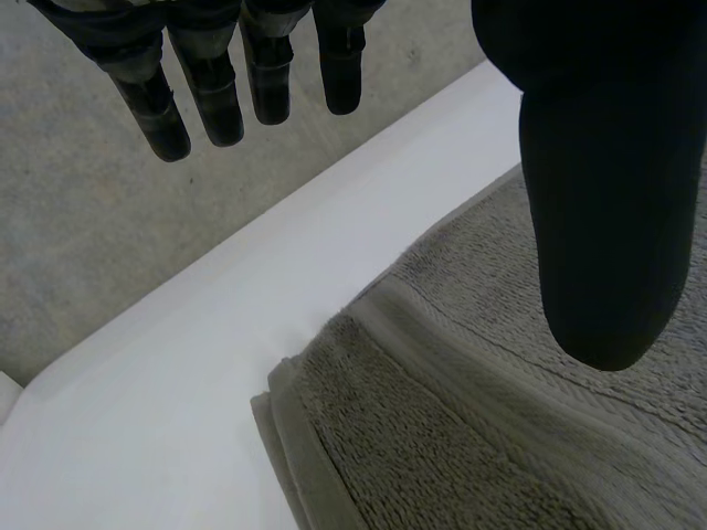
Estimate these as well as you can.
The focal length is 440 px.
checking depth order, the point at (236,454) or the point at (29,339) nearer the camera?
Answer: I'd say the point at (236,454).
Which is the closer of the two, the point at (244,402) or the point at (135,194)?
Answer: Closer: the point at (244,402)
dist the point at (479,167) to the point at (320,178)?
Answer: They're about 32.2 cm apart.
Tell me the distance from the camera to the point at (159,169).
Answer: It's 61.6 cm away.
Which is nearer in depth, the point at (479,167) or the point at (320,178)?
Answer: The nearer one is the point at (479,167).
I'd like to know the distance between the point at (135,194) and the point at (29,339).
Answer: I'd say 25.0 cm.
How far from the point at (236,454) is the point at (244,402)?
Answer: Straight line: 4.3 cm.
